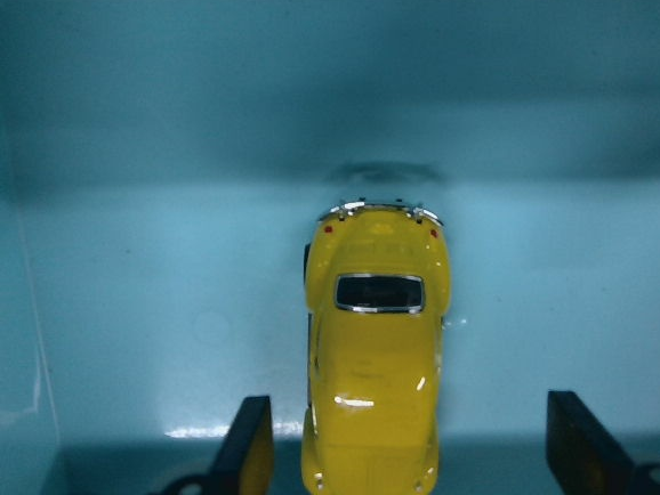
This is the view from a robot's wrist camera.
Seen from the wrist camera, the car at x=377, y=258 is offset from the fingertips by 1cm left.
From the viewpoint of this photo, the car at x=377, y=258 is 15cm away.
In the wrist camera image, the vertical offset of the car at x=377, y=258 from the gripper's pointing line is 5cm up.
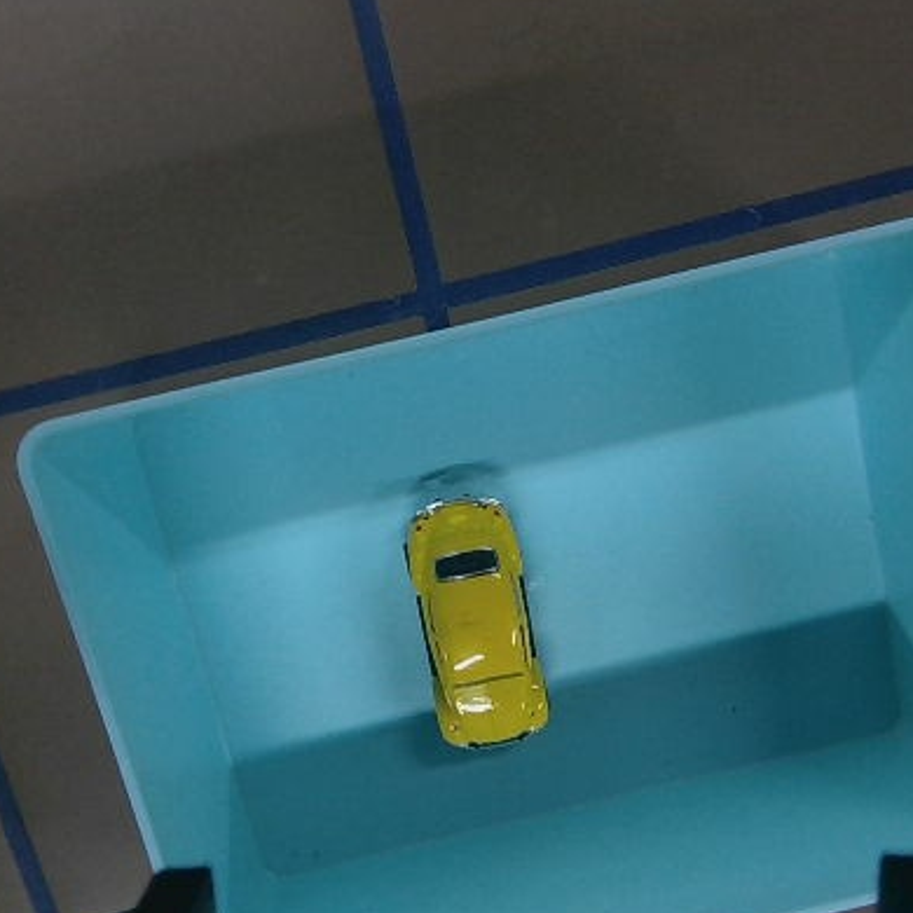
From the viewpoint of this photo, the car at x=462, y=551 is 43cm away.
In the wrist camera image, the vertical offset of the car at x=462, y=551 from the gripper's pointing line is 1cm up.
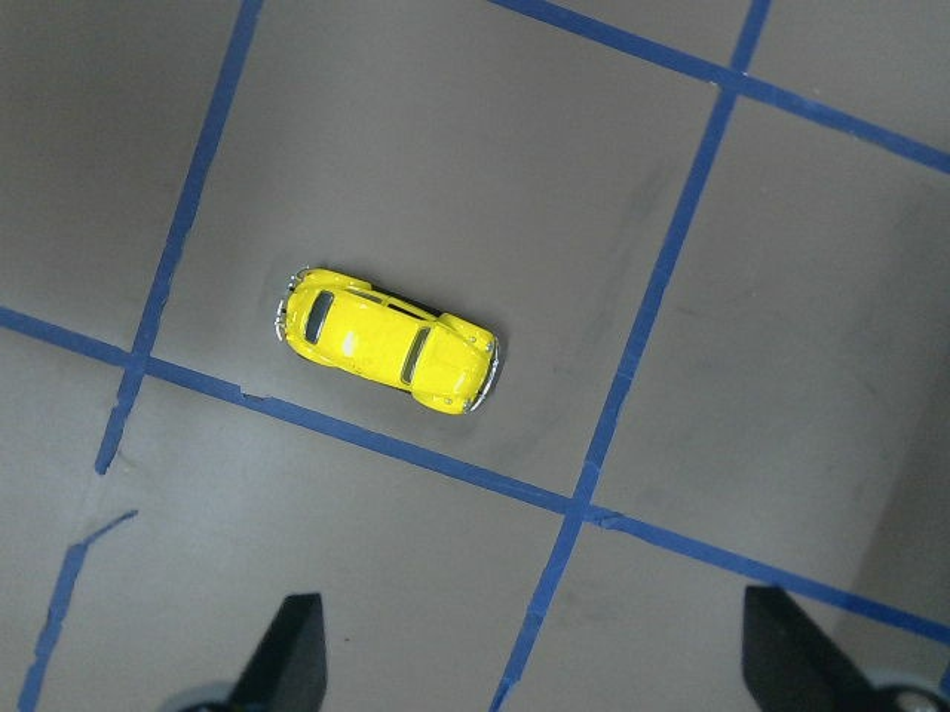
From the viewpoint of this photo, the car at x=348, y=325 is 33cm away.
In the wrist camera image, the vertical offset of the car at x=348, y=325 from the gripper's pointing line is 6cm up.
